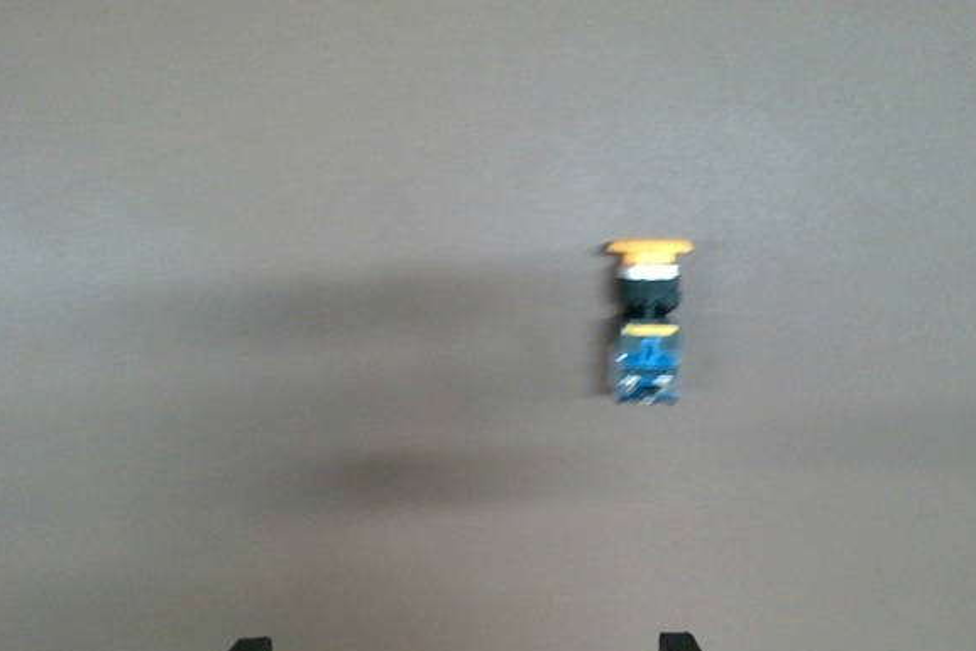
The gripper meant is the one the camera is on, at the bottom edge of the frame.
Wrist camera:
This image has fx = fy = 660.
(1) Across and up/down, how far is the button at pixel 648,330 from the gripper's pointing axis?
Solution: Aligning the claw with the button at pixel 648,330 in the gripper's own frame takes 0.078 meters to the right and 0.079 meters up.
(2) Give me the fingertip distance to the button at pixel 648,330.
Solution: The fingertips are 0.190 meters from the button at pixel 648,330.
